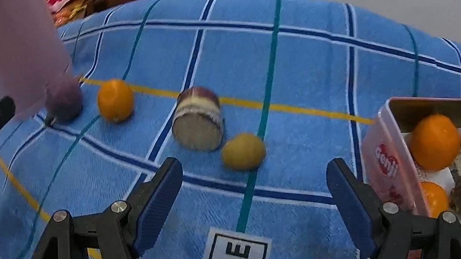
Would a person carrying the purple round fruit near (64,98) over to the pink tin near (385,160) have to move it toward the right or the left side of the photo? right
In image coordinates, is the pink tin near (385,160) located right or left of the small yellow fruit near (243,151)? right
Is the 66 millimeters finger gap wide enough to fit the small yellow fruit near (243,151)? (yes/no) yes
On screen, must the purple round fruit near (64,98) move down or up to reach the small yellow fruit near (243,151)? down
